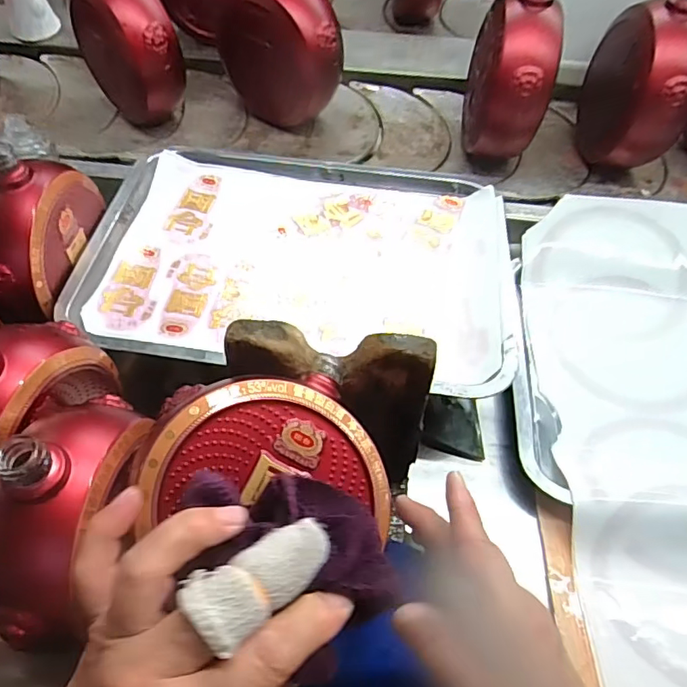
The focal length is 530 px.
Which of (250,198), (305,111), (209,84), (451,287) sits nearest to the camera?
(451,287)

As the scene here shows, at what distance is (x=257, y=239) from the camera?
1.610 feet

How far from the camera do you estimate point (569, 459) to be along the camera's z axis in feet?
1.357

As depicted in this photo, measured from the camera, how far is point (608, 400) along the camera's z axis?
453 millimetres

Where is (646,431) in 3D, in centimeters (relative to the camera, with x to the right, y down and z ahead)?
(23.3, 7.0, 42.7)

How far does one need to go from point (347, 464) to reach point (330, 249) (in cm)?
25.8

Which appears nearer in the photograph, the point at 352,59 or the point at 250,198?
the point at 250,198

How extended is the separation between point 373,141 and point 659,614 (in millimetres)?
515

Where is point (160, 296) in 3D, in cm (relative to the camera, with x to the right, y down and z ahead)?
(-15.2, -3.8, 43.4)

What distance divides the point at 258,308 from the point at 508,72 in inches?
12.43

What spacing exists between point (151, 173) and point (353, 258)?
0.707ft

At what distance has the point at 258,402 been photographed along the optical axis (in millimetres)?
267

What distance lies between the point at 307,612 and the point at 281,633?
0.014 m

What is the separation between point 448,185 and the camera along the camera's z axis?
542 millimetres

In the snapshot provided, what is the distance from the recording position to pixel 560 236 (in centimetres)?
53.9

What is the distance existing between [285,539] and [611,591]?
0.883 feet

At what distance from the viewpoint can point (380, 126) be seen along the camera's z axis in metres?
0.640

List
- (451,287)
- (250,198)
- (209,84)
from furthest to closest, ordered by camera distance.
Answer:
(209,84), (250,198), (451,287)

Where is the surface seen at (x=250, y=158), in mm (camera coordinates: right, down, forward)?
(-95, -181, 545)

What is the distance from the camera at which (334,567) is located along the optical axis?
21.4 cm

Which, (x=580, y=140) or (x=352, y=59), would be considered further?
(x=352, y=59)

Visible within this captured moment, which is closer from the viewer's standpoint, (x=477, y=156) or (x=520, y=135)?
(x=520, y=135)

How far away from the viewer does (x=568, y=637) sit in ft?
1.122
